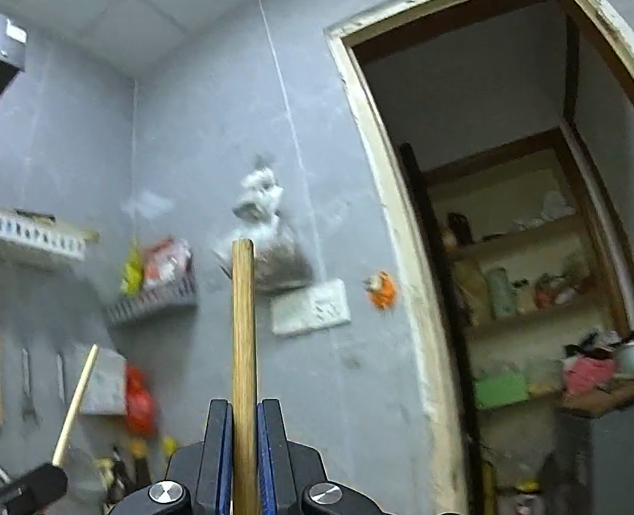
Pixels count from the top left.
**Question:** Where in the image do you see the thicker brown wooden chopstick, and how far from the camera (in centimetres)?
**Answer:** (242,379), 11.9 centimetres

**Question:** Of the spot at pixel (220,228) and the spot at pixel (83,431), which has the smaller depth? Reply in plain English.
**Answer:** Closer: the spot at pixel (83,431)

